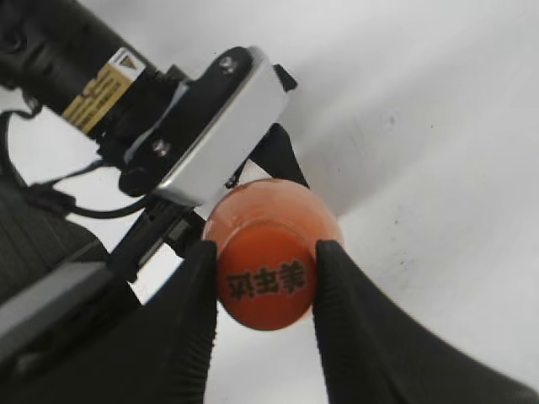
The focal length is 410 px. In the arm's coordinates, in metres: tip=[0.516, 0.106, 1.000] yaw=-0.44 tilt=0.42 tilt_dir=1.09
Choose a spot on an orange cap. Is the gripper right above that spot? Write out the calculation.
Orange cap: at (265, 287)
Where the gripper would land: (267, 273)
Gap right in the image ≈ -0.001 m
Gap up in the image ≈ -0.003 m
Image right, in the arm's axes = (cos(yaw), sin(yaw)) = (cos(-0.44), sin(-0.44)) = (0.905, -0.426)
Image up, in the arm's axes = (-sin(yaw), cos(yaw)) = (0.426, 0.905)
Move = gap right × image right + gap up × image up = -0.001 × (0.905, -0.426) + (-0.003) × (0.426, 0.905) = (-0.002, -0.002) m
Target = tip + move = (0.516, 0.106) + (-0.002, -0.002) = (0.514, 0.104) m
Distance to move = √((-0.002)² + (-0.002)²) = 0.003 m
Lined up (within 0.02 m)? 0.003 < 0.02, so yes
